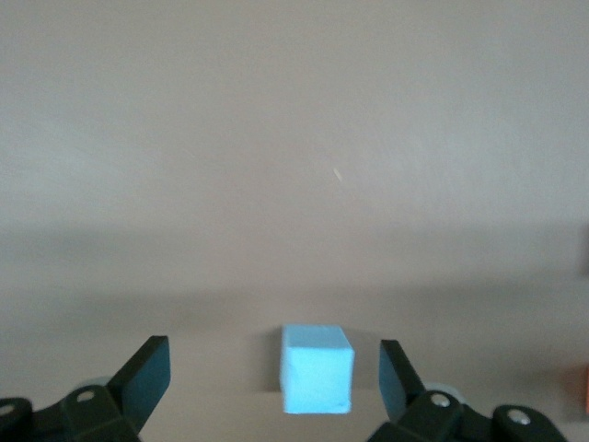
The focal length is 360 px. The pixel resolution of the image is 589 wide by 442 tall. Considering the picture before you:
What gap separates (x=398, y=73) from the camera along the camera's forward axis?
35.5 cm

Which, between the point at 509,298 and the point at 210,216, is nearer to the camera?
the point at 210,216

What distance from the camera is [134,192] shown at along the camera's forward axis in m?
0.34

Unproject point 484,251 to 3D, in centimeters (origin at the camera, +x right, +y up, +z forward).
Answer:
(20.0, -2.9, 37.9)

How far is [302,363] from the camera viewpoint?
30.9cm

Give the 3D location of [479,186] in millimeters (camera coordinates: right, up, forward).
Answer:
(191, 40, 373)

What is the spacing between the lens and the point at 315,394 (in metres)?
0.31

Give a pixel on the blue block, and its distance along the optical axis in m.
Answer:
(315, 367), 0.311 m

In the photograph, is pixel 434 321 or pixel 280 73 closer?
pixel 280 73

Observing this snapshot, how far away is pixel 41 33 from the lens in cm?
32.5

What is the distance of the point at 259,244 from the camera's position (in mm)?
359

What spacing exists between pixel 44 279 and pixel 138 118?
0.593ft

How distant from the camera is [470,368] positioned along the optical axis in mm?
389

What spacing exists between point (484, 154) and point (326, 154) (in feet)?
0.55

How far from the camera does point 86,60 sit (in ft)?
1.08

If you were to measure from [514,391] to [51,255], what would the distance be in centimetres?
51.0

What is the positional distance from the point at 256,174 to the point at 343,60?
5.57 inches
